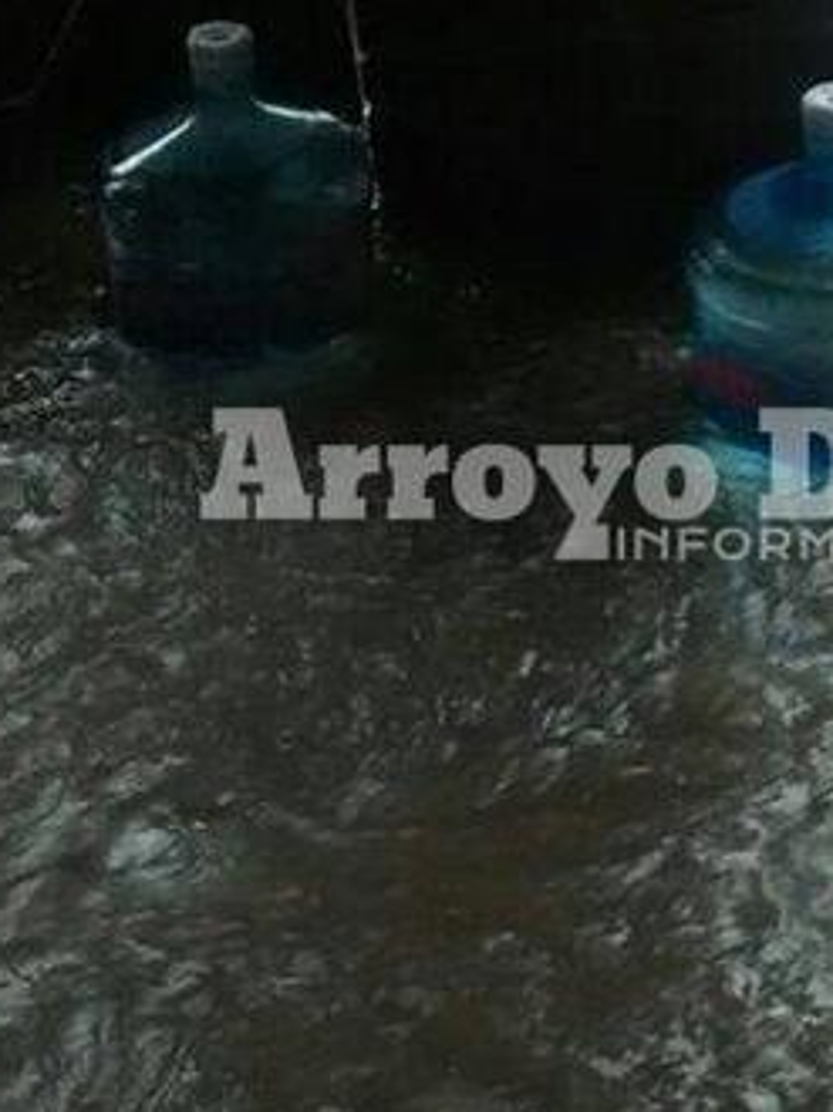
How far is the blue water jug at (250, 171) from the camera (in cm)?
236.1
